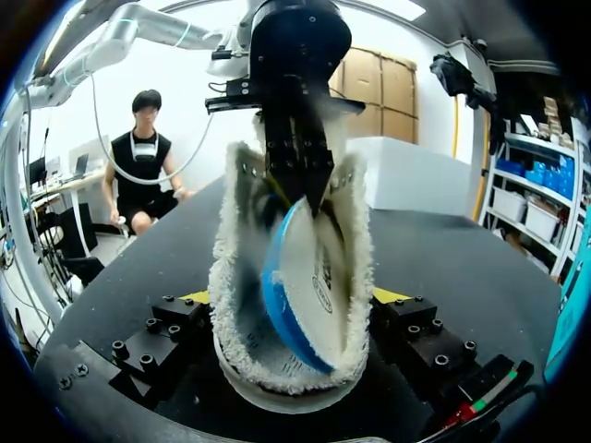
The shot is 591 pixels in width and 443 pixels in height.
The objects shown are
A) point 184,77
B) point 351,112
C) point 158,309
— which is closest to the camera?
point 158,309

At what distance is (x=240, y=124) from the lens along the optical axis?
4.480 ft

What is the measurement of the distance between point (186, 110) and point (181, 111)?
0.056 metres

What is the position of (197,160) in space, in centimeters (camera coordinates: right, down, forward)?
(-81.8, -49.1, 143.0)

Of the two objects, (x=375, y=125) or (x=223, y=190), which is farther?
(x=375, y=125)

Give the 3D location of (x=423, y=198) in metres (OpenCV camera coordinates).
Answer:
(0.278, -0.045, 0.361)

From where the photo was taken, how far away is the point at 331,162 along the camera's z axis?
135 mm

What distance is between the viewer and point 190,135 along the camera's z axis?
4.379ft

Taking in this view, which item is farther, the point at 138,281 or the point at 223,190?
the point at 223,190

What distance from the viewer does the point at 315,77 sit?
12.7 centimetres

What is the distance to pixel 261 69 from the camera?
0.114 m

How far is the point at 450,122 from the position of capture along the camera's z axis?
104.3 centimetres

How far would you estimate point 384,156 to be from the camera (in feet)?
1.070

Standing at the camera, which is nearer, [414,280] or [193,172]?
[414,280]

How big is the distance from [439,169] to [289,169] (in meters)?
0.387

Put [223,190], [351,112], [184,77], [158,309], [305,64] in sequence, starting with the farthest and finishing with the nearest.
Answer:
[184,77], [223,190], [351,112], [305,64], [158,309]

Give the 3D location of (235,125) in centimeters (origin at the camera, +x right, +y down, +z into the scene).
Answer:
(-47.8, -74.1, 136.4)

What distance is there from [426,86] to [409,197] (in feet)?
5.533

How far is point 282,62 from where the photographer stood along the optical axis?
0.358 feet

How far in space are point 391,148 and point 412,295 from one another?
28.1 cm

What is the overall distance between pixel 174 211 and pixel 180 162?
143.3 cm

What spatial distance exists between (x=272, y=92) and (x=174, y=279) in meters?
0.170

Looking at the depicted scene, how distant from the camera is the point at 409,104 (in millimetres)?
1264
